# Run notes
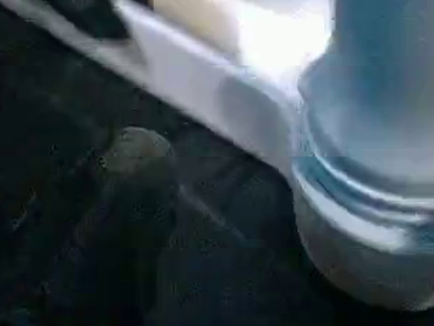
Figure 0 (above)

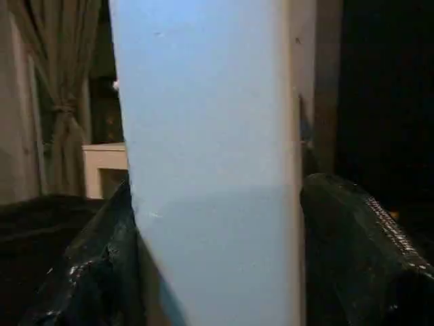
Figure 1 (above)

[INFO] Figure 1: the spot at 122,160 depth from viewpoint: 86 centimetres
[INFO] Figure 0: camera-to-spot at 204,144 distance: 19 centimetres
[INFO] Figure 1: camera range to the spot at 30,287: 40 centimetres
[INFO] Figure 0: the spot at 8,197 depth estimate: 18 centimetres
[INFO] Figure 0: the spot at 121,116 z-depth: 20 centimetres
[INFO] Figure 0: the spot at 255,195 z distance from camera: 17 centimetres
